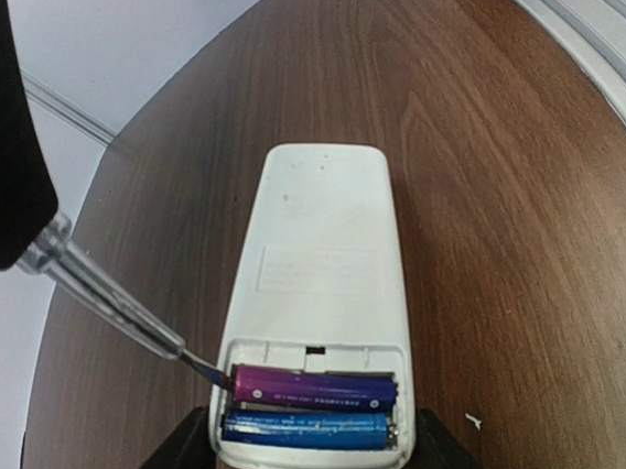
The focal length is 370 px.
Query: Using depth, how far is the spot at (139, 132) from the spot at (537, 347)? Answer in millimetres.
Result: 608 millimetres
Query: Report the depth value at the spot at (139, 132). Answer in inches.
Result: 21.6 inches.
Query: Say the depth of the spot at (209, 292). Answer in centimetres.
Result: Maybe 22.1 centimetres.
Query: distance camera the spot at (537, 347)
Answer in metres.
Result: Around 0.100 metres.
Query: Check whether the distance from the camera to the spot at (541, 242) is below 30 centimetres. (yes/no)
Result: yes
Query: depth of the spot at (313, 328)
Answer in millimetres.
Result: That's 100 millimetres.
